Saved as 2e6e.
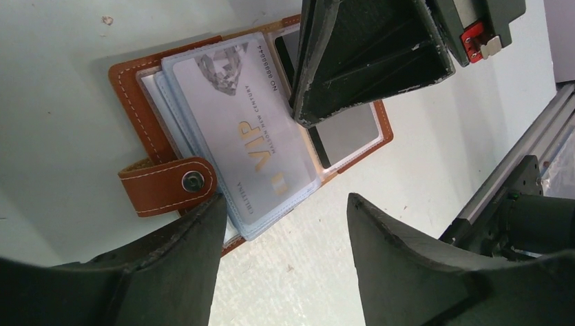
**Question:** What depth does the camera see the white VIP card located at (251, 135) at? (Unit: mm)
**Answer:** 154 mm

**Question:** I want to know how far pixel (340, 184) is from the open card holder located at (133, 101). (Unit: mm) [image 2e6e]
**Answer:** 137 mm

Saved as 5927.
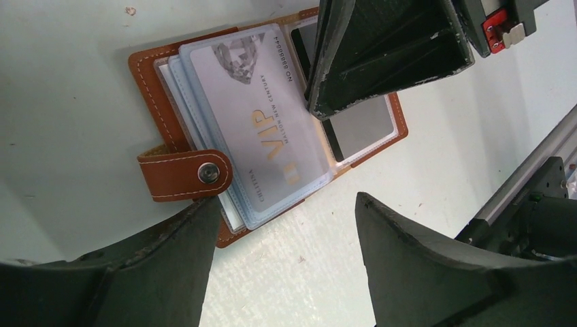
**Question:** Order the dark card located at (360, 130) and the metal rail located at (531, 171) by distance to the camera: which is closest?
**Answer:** the dark card

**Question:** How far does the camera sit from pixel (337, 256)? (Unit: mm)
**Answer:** 200 mm

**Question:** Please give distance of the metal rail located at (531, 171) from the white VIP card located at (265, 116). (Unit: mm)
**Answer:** 346 mm

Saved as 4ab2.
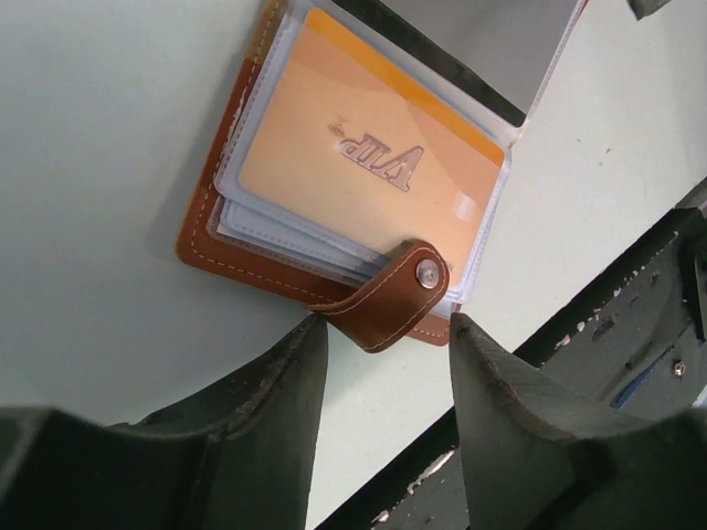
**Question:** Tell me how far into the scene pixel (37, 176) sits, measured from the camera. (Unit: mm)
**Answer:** 114 mm

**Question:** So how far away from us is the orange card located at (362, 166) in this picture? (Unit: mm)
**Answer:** 142 mm

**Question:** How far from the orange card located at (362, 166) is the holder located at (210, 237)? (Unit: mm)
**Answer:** 48 mm

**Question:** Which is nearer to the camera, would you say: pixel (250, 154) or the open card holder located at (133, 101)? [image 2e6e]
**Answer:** the open card holder located at (133, 101)

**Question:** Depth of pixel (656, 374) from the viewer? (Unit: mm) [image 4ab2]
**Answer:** 262 mm

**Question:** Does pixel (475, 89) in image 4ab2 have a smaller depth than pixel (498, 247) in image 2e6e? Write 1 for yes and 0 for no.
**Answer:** 1

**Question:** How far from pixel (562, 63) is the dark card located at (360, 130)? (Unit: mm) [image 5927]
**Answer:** 371 mm

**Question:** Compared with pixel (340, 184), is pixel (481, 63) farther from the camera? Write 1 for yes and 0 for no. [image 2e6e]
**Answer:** 1

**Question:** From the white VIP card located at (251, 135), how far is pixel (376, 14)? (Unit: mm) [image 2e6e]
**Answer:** 80 mm

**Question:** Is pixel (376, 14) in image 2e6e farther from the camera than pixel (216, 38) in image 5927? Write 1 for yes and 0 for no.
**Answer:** 0

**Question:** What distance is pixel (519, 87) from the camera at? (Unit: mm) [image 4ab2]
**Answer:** 171 mm

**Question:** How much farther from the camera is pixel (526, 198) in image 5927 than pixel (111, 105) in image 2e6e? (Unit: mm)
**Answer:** 185 mm

